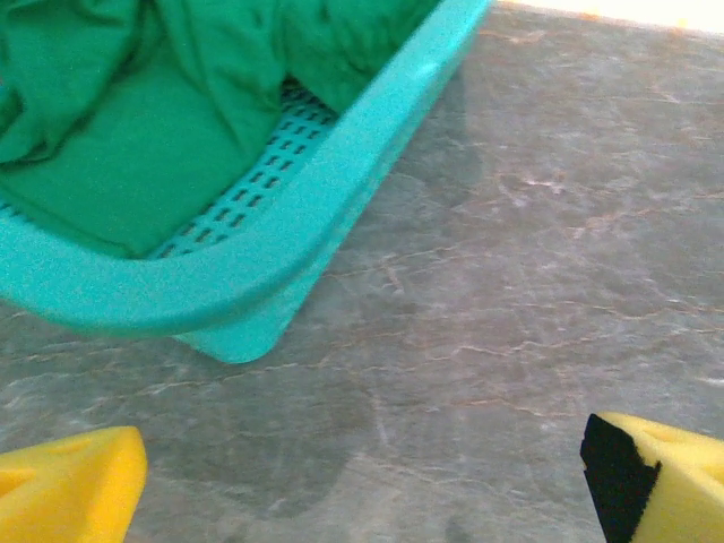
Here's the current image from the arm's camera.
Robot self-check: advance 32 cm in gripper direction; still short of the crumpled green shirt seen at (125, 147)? No.
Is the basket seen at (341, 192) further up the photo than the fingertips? Yes.
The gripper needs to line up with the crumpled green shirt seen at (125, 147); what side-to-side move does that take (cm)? 13 cm left.
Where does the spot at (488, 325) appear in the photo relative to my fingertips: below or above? Above.
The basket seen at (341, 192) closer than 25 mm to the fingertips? No.
